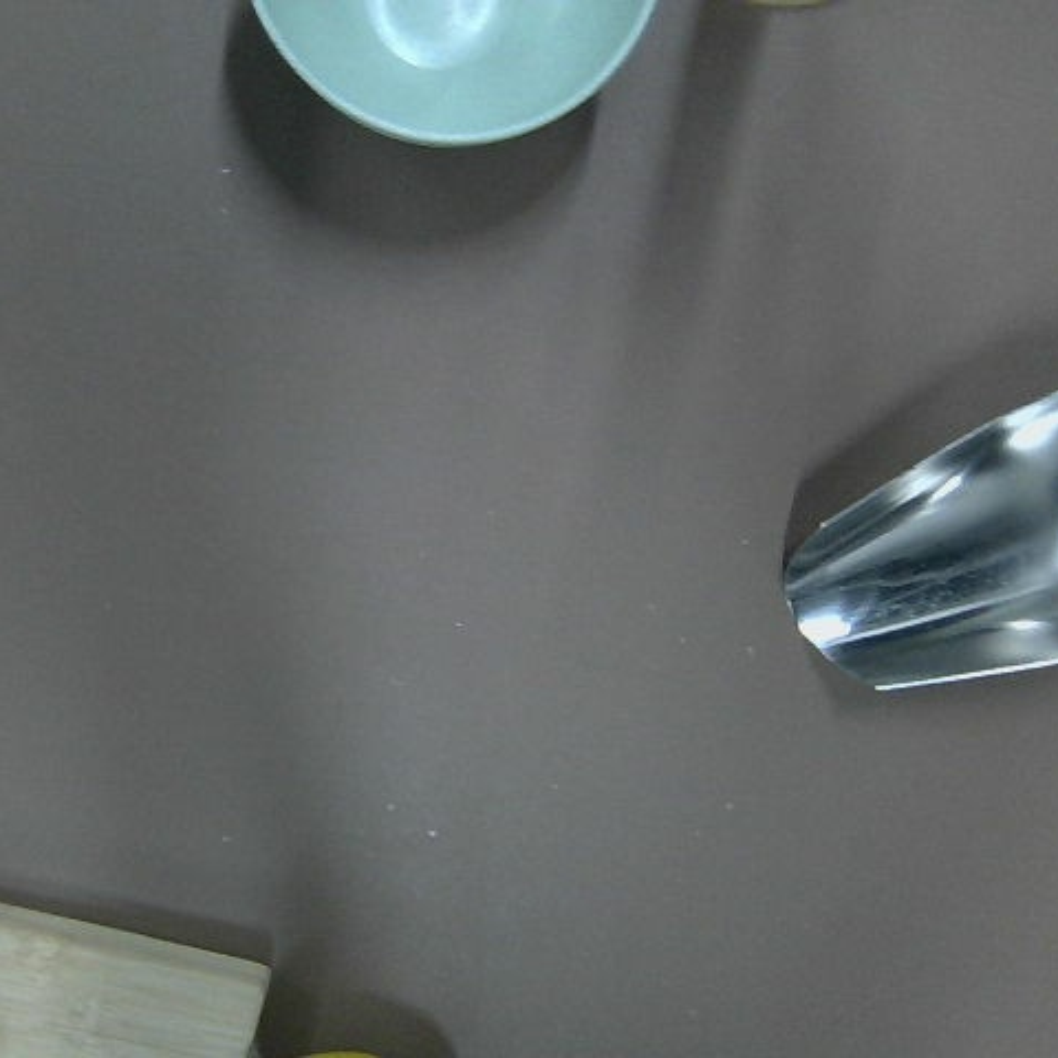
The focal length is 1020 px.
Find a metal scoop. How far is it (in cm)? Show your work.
Location: (977, 567)
Edge pixels: (945, 445), (984, 676)
Span in pixels = √((984 - 945)² + (676 - 445)²) = 234 px
Actual span ≈ 8.7 cm
Distance from the camera = focal length · actual span / span in pixels = 1020 · 8.7 / 234 = 37.9 cm
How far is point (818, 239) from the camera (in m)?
0.377
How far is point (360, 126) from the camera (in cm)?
36.4
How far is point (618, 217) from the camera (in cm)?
37.3
